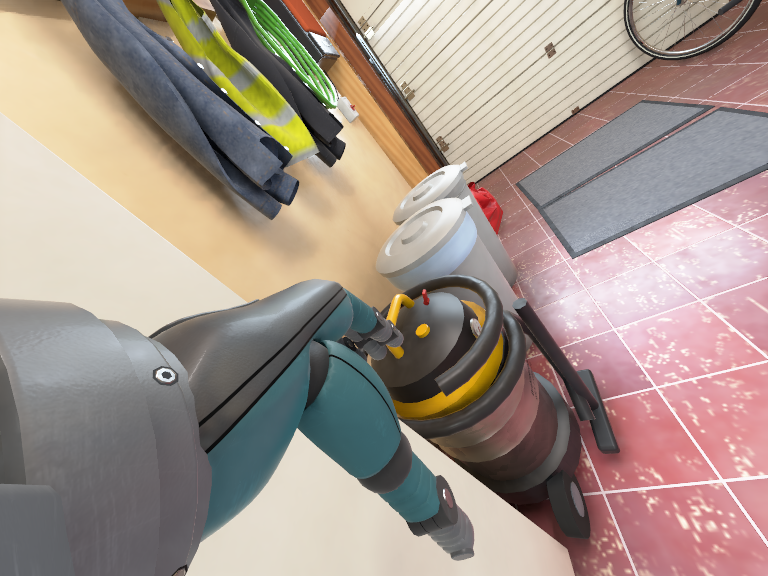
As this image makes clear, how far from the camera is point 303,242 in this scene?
108.0cm

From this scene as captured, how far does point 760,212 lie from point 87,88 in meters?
2.007

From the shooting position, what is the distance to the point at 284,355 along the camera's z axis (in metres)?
0.072

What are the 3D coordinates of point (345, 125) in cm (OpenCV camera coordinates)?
(-28.9, -121.9, 211.3)

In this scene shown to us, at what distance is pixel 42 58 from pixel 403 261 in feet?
3.280

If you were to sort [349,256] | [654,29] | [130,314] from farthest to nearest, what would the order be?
1. [654,29]
2. [349,256]
3. [130,314]

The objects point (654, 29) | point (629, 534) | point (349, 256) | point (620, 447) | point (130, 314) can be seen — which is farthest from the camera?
point (654, 29)

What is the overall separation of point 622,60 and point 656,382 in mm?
2597

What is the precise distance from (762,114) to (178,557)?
209.6 cm

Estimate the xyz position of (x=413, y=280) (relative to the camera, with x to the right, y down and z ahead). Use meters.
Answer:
(0.098, -0.025, 0.938)

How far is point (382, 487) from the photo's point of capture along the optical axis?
9.6 centimetres

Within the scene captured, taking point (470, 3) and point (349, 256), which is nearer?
point (349, 256)

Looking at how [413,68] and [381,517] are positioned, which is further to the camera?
[413,68]

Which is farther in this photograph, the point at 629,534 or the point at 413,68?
the point at 413,68

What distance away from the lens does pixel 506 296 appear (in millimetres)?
1053

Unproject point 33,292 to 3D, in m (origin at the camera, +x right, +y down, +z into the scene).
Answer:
(-0.242, 0.003, 0.194)

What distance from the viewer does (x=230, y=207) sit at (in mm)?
882

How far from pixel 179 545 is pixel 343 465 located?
0.057 meters

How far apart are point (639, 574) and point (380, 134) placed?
9.276ft

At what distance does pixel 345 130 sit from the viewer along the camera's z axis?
6.758 feet

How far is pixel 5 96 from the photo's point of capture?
0.566m

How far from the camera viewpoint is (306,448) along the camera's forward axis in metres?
0.293

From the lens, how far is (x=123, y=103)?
0.763 metres
